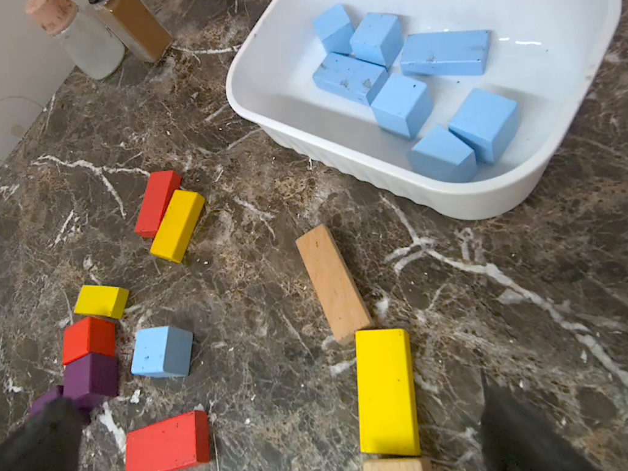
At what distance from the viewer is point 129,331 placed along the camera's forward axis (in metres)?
0.35

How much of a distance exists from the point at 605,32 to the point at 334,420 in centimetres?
25.3

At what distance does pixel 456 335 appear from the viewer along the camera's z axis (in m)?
0.26

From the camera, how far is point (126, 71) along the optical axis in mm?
512

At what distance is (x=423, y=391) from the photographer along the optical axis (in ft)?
0.84

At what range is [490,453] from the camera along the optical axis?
102mm

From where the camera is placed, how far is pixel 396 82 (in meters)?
0.30

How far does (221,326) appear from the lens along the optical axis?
323 mm

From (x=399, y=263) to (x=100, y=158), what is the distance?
0.37 metres

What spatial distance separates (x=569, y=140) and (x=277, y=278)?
21.5 centimetres

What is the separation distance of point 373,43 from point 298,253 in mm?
169

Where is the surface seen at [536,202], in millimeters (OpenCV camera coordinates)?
(136, -21, 268)

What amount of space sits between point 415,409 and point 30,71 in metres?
0.69

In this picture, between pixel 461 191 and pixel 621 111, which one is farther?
pixel 621 111

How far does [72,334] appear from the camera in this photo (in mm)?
339

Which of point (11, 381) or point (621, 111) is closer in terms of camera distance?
point (621, 111)

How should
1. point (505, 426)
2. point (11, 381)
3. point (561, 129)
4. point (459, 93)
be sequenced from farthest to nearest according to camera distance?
point (11, 381), point (459, 93), point (561, 129), point (505, 426)

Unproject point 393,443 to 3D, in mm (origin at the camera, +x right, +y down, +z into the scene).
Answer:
(41, 102, 239)

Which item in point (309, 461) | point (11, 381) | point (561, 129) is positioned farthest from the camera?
point (11, 381)

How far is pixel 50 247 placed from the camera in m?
0.44

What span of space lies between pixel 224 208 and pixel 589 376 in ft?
0.89

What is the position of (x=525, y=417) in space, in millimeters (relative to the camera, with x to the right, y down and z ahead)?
(42, 33, 91)

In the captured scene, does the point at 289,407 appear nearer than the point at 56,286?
Yes
